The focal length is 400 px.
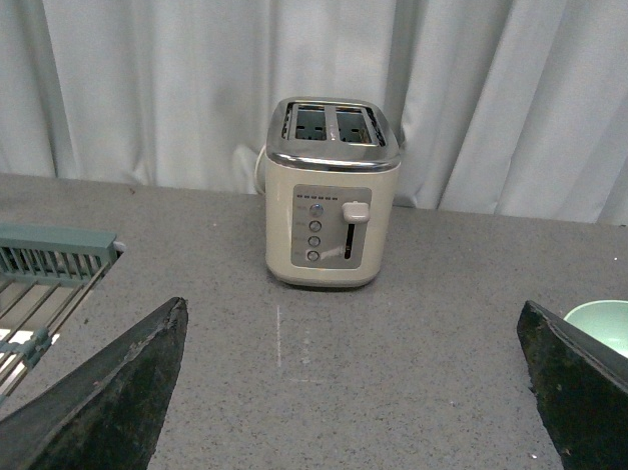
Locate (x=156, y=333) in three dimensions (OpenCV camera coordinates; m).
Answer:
(-0.032, 0.020, 0.082)

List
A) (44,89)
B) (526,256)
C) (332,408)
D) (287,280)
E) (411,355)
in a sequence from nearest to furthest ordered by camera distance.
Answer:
(332,408), (411,355), (287,280), (526,256), (44,89)

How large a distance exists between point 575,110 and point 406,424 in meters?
0.54

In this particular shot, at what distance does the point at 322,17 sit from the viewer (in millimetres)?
577

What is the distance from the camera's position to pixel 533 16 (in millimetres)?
535

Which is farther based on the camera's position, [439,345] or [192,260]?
[192,260]

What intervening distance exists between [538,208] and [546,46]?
27.3cm

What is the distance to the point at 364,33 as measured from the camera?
1.897 ft

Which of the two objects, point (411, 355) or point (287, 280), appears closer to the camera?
point (411, 355)

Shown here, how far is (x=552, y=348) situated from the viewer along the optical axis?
0.279 ft

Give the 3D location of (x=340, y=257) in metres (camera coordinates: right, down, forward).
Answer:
(0.031, 0.027, 0.475)

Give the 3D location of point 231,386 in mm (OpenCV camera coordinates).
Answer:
(-81, 149, 389)

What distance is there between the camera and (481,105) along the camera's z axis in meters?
0.60

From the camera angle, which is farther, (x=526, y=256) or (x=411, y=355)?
(x=526, y=256)

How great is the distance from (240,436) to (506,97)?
22.58 inches

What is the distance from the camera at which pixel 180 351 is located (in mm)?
95

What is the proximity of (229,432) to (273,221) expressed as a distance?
0.22 metres

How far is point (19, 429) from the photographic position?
0.06 m

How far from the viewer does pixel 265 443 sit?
1.128ft

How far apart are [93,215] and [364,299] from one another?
46.2 cm

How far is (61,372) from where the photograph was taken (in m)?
0.39

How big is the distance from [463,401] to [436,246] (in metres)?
0.28

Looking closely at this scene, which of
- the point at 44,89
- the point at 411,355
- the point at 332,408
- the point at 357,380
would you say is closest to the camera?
the point at 332,408
